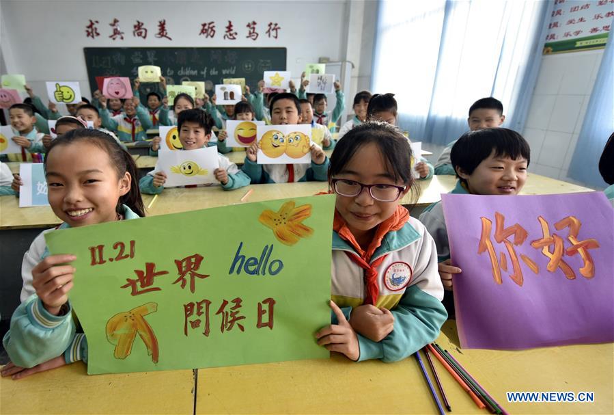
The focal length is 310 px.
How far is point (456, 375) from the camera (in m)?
0.661
